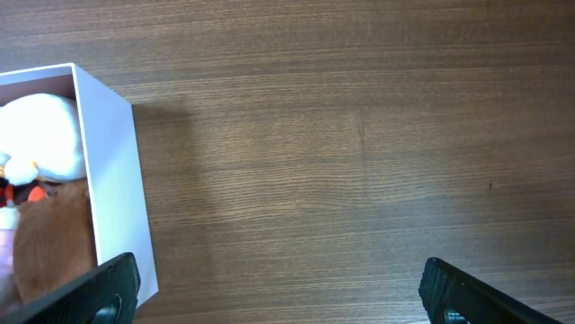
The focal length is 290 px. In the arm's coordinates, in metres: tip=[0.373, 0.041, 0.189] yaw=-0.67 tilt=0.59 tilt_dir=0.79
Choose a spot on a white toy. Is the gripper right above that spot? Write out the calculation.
White toy: pixel (40, 139)
Going straight down, the gripper lands at: (269, 226)
Offset right in the image ≈ -0.178 m
Offset up in the image ≈ 0.068 m
Image right, in the arm's axes = (cos(yaw), sin(yaw)) = (cos(-0.67), sin(-0.67)) = (0.784, -0.621)
Image up, in the arm's axes = (-sin(yaw), cos(yaw)) = (0.621, 0.784)
Move = offset right × image right + offset up × image up = -0.178 × (0.784, -0.621) + 0.068 × (0.621, 0.784) = (-0.097, 0.164) m
Target = tip + move = (0.373, 0.041) + (-0.097, 0.164) = (0.276, 0.205) m
Distance to move = √((-0.097)² + 0.164²) = 0.191 m
Lined up (within 0.02 m)? 0.191 ≥ 0.02, so no
